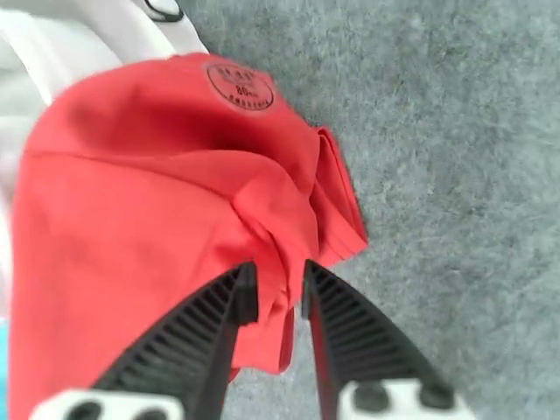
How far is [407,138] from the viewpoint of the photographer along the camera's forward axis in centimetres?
22.4

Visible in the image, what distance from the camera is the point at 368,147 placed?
0.740 feet

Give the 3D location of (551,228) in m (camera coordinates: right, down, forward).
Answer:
(0.162, 0.011, 0.234)

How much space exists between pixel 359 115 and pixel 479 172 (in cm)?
7.7

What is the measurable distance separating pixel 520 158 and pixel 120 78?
0.21 metres

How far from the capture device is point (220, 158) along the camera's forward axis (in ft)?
0.45

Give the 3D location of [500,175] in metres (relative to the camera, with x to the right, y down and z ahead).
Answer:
(0.128, -0.020, 0.228)

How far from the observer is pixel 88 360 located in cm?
11.6

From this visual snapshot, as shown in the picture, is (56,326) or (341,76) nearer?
(56,326)

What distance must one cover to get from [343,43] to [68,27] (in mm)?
134

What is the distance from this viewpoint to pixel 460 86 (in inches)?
8.59

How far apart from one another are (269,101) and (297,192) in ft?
0.13

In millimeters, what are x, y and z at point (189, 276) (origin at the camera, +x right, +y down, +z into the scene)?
(-30, 22, 133)

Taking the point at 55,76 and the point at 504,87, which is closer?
the point at 55,76

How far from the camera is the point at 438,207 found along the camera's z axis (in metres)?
0.23

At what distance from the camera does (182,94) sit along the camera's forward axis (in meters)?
0.13

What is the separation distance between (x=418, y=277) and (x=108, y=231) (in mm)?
191

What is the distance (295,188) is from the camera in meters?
0.17

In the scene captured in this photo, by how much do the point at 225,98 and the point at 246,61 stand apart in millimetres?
87

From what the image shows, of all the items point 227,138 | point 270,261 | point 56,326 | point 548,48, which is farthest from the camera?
point 548,48

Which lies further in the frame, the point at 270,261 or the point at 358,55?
the point at 358,55

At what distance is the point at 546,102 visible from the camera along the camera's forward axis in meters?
0.22

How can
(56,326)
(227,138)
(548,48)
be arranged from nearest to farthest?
(56,326) → (227,138) → (548,48)
